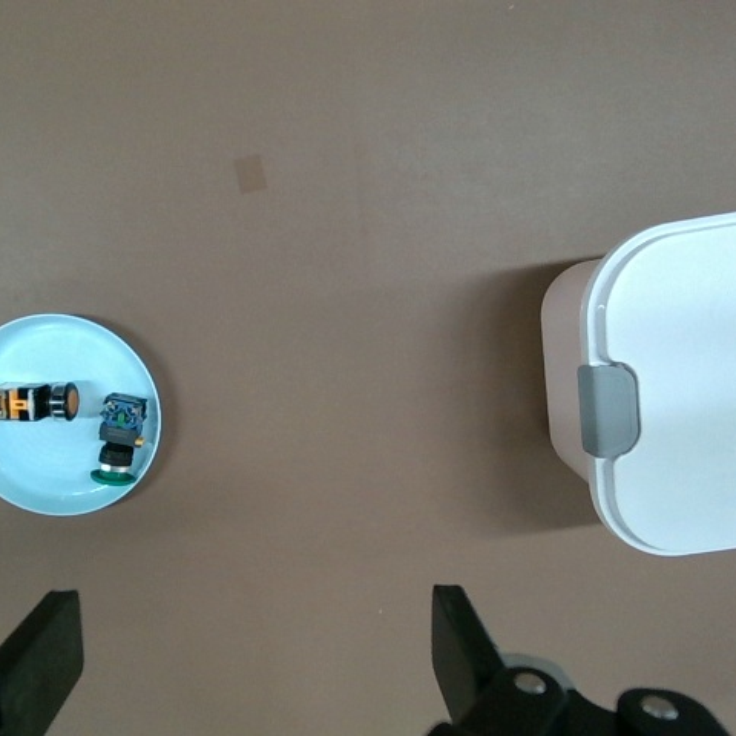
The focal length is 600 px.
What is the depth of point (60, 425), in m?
0.55
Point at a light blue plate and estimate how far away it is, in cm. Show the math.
Position in the image: (36, 463)
Endpoints: (55, 315), (55, 514)
Size in pixels = 514 − 315 = 199 px
Actual size ≈ 18.4 cm
Depth = focal length × actual size ÷ size in pixels = 600 × 18.4 ÷ 199 = 55.5 cm
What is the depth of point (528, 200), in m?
0.53
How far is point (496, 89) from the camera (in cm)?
51.4
